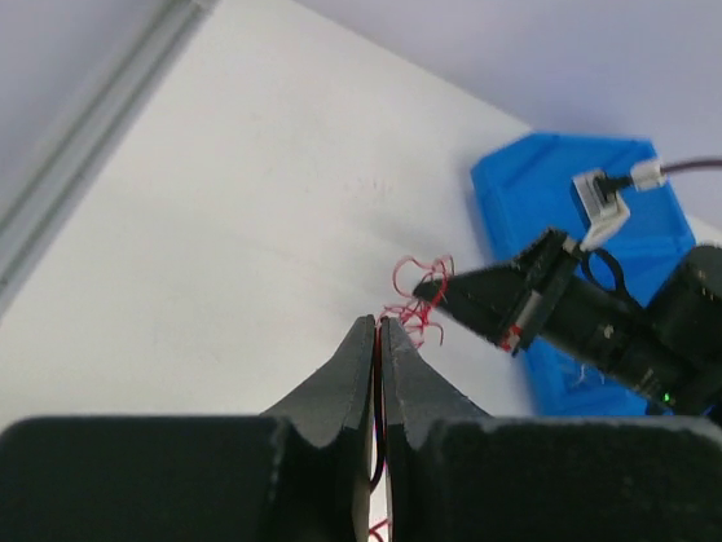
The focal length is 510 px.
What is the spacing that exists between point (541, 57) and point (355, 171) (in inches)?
11.49

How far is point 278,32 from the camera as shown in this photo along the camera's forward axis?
2.115ft

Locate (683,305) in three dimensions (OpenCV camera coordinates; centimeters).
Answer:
(19.8, 2.1, 30.1)

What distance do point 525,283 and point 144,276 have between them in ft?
1.119

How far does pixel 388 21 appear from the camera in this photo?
0.663m

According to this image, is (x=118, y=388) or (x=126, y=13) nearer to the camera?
(x=118, y=388)

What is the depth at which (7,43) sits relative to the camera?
0.413 meters

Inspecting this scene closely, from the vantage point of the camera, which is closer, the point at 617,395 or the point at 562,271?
the point at 562,271

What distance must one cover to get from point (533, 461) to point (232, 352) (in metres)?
0.471

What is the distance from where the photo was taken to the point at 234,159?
0.557 metres

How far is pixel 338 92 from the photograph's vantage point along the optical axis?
639 mm

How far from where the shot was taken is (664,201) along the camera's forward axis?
0.625 metres

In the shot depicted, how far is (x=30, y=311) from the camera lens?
43.8cm

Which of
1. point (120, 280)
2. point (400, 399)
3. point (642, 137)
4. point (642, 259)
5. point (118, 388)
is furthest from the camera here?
point (642, 137)

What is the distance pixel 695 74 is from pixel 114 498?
0.759 m

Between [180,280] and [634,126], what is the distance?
0.630 meters

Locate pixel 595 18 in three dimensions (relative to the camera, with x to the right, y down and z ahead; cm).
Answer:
(27.7, -29.8, 58.0)

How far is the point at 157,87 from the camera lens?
55.9 cm

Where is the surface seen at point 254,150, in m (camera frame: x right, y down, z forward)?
(-0.118, -0.134, 0.568)

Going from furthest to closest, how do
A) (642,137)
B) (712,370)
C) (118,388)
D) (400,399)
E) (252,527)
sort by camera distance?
(642,137) > (118,388) > (712,370) > (400,399) > (252,527)

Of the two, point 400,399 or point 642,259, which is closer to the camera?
point 400,399

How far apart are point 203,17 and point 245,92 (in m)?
0.119

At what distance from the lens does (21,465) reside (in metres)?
0.033
